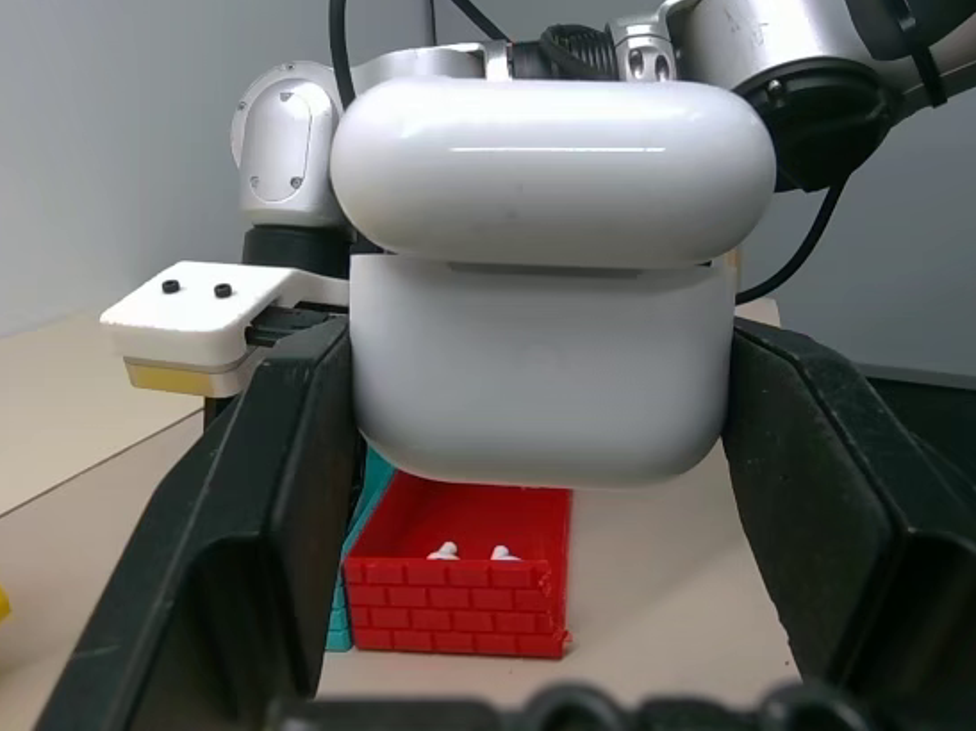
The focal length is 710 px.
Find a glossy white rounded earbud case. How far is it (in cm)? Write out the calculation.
Location: (539, 275)
Edge pixels: (547, 485), (553, 83)
Size in the image = √((553 − 547)² + (485 − 83)²) = 402 px
True size ≈ 5.0 cm
Depth = focal length × true size / size in the image = 710 × 5.0 / 402 = 8.8 cm
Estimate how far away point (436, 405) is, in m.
0.09
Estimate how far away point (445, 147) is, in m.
0.08
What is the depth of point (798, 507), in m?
0.07
